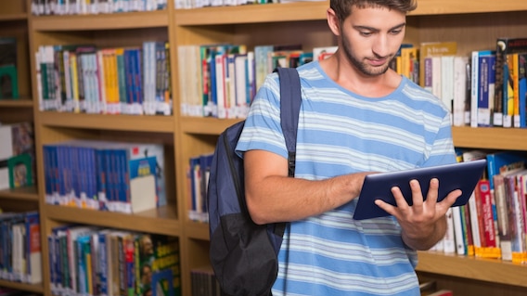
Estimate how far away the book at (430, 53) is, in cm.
253.9
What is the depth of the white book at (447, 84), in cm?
247.7
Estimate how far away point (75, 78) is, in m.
3.482
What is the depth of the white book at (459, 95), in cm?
246.3
